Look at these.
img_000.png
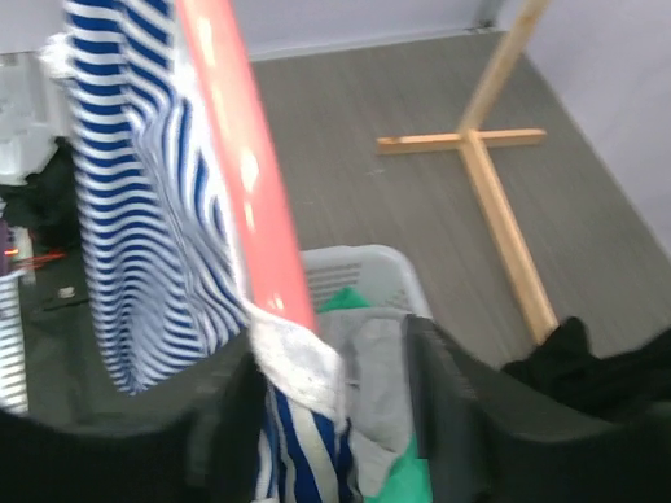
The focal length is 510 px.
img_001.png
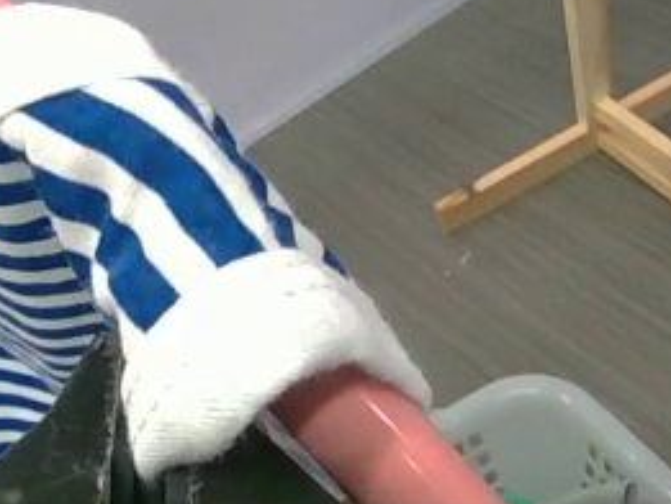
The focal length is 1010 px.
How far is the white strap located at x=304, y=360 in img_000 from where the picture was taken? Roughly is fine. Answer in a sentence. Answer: The depth is 4 inches.
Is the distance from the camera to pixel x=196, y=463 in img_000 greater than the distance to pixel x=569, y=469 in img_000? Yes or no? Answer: Yes
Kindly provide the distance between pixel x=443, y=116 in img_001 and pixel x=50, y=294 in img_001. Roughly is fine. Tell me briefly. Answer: approx 28 inches
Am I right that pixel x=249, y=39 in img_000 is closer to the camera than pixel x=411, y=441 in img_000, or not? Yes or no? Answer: No
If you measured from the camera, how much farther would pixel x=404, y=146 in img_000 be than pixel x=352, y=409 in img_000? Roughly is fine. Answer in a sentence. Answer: It's 13 inches deeper.
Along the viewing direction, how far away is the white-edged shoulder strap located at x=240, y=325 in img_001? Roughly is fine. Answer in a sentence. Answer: It's 4 inches away.
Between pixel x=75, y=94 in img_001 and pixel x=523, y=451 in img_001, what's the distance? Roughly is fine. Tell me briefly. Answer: Roughly 18 inches.
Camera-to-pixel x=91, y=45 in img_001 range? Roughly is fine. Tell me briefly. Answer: 4 inches.
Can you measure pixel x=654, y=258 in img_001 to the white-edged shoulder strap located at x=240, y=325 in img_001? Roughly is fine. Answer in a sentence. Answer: They're about 25 inches apart.
